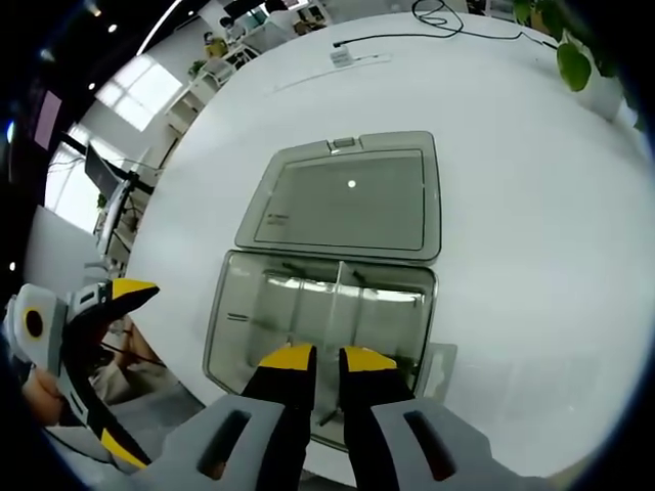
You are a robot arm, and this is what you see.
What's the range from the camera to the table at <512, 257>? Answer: Approximately 12 cm.
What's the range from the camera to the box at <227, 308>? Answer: Approximately 17 cm.
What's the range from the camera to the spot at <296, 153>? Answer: Approximately 21 cm.
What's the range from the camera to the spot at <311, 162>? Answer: Approximately 20 cm.
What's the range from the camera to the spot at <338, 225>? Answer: Approximately 16 cm.
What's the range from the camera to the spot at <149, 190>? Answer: Approximately 69 cm.
